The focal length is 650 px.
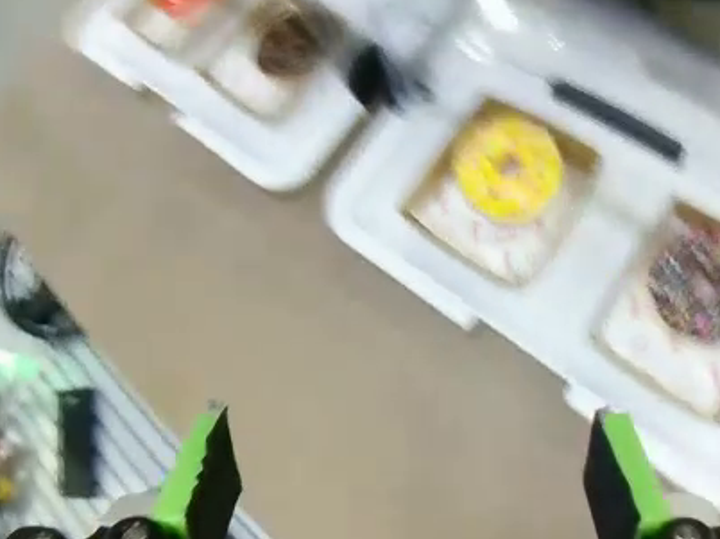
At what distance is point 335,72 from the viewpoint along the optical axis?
0.669 meters

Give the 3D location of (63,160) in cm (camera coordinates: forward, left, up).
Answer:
(77.8, 38.5, 13.8)

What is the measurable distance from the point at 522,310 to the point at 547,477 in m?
0.140

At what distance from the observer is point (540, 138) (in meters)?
0.550

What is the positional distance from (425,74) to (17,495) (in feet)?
2.587

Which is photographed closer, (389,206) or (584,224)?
(584,224)

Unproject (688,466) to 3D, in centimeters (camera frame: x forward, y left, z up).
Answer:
(44.1, -25.1, -15.4)

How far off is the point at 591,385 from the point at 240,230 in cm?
37.2

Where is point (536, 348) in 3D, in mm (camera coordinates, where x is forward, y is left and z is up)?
(515, -143, -65)

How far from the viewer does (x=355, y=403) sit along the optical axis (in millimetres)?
566

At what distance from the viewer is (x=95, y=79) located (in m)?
0.805

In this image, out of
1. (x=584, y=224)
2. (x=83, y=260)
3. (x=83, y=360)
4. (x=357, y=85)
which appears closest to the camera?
(x=584, y=224)

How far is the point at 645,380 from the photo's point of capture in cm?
48.2

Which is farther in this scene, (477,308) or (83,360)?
(83,360)

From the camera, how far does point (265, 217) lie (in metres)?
0.652

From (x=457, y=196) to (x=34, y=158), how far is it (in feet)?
1.899

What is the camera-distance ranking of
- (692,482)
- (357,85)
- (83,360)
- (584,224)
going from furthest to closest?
(83,360)
(357,85)
(584,224)
(692,482)

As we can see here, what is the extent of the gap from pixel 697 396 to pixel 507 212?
0.224m

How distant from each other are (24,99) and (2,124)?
1.96 inches

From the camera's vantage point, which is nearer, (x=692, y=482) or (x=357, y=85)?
(x=692, y=482)

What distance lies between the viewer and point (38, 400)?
849mm

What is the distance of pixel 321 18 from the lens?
0.683 m

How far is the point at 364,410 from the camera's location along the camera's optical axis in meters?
0.562
